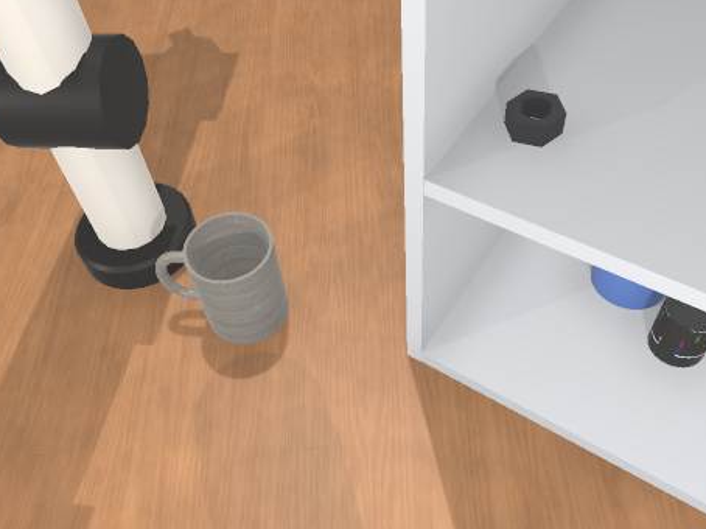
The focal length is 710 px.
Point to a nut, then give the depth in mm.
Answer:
(534, 108), 461 mm

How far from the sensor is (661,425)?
0.56m

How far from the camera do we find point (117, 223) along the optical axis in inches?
25.34

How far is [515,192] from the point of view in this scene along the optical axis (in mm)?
429

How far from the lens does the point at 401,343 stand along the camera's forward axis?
63.1 centimetres

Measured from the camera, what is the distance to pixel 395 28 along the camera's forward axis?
3.013 ft

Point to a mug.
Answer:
(229, 257)

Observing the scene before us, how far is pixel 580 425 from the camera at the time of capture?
561mm

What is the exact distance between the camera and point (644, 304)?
612mm

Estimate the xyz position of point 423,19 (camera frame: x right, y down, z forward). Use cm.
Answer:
(3.5, -12.2, 35.1)

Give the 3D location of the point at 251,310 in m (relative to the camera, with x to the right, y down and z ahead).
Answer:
(-0.088, 0.039, 0.602)

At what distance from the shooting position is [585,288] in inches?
25.09
